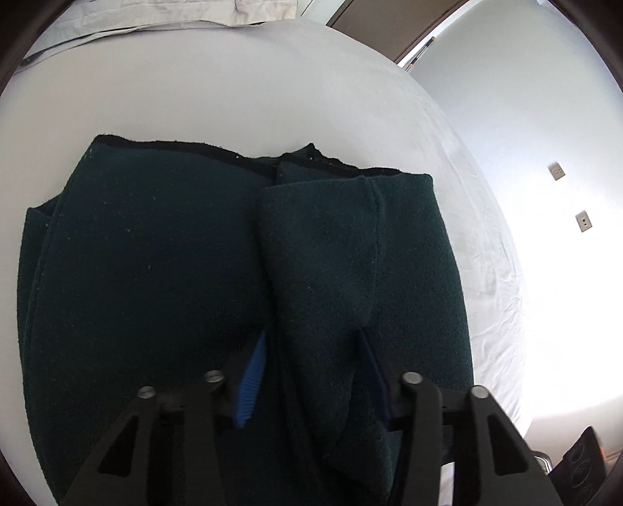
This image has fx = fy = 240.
<question>Am I right that the white bed seen at (241, 85) is closer to the camera than the dark green knitted garment seen at (148, 272), or not? Yes or no?</question>
<answer>No</answer>
<question>How far away from the viewer does the point at (474, 217) sit? A rough figure will do. Don't use digits.</question>
<answer>Three hundred ninety-two millimetres</answer>
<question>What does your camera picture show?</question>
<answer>It shows my gripper above a folded piece of dark fabric lying on a white, cloth-covered surface beside a light wall.</answer>
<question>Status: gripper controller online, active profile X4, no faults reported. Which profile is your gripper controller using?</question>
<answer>Profile X4</answer>
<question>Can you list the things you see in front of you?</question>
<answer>I see a dark green cloth on a white sheet, my gripper fingers, a pale wall and two small wall plates.</answer>
<question>what depth is the point at (460, 150) at
A rough figure will do. Don't use digits.</question>
<answer>Five hundred eighty-five millimetres</answer>
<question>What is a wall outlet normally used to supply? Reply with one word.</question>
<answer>Electricity</answer>
